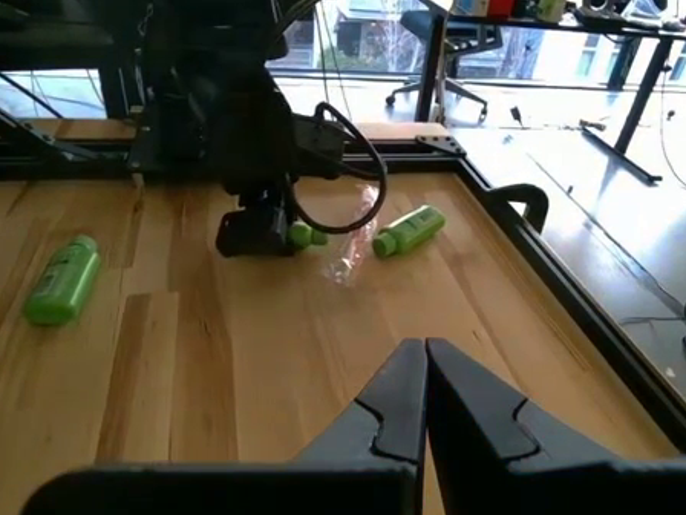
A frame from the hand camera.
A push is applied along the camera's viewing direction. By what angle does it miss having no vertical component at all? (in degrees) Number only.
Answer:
36
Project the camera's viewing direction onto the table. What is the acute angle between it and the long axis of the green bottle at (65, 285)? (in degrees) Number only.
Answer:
3
